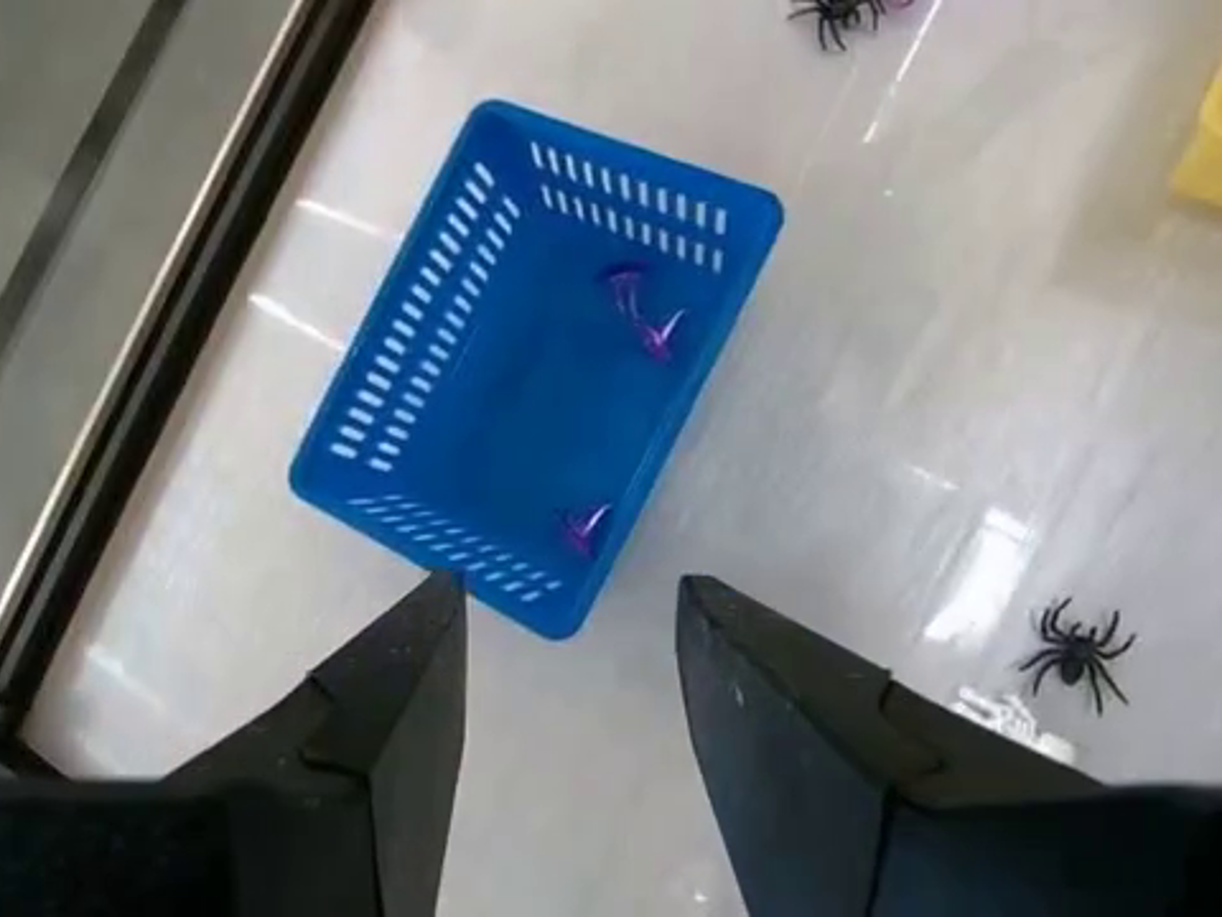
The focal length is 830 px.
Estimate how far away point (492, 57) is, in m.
0.35
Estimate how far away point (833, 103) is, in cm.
30.7
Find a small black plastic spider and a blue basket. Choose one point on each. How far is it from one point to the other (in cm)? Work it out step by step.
Small black plastic spider: pixel (1078, 653), depth: about 25.8 cm
Blue basket: pixel (510, 396), depth: about 32.4 cm
Offset in the image plane: about 19.9 cm
Depth offset = 32.4 - 25.8 = 6.6 cm
Total distance = sqrt(offset in the image plane^2 + depth offset^2) = sqrt(19.9^2 + 6.6^2) = 21.0 cm
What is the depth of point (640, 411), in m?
0.31
